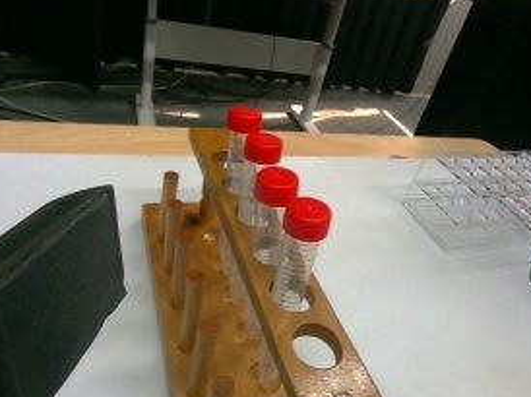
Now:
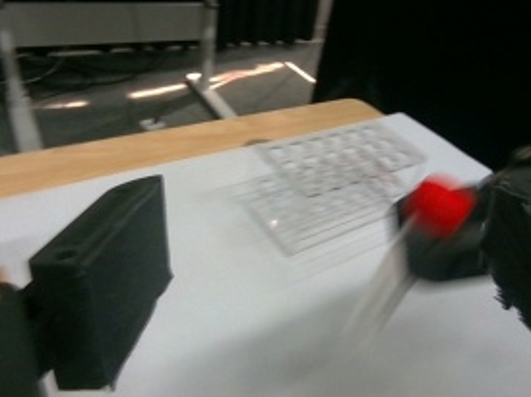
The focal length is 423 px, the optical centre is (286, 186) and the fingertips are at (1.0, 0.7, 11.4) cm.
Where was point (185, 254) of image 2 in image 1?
[354, 230]
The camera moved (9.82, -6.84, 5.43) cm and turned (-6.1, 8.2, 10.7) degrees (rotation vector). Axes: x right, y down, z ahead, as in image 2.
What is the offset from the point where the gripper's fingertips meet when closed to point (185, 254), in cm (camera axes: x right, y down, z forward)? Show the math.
Same point in image 1: (354, 230)
Lens distortion: small
Corrected for the turn = (354, 230) rotated by (6.1, -8.2, -10.7) degrees = (296, 177)
Parallax in x = 296 - 185 = 111 px
Pixels from centre = 296 - 286 = 10 px
Depth = (focal length · move right - pixels from centre · move ahead) / parallax = (423 · 9.82 - 10 · 5.43) / 111 = (4153.86 - 54.3) / 111 = 4099.56 / 111 = 36.9 cm
Right of the camera = (x - centre x) · depth / focal length = (185 - 286) · 36.9 / 423 = -8.8 cm
Down from the camera = (y - centre y) · depth / focal length = (254 - 186) · 36.9 / 423 = 5.9 cm
From the fingertips = (right, down, depth) - fingertips = (-8.8, 5.9, 36.9) - (1.0, 0.7, 11.4) = (-9.8, 5.2, 25.5) cm
Between the fingers? no
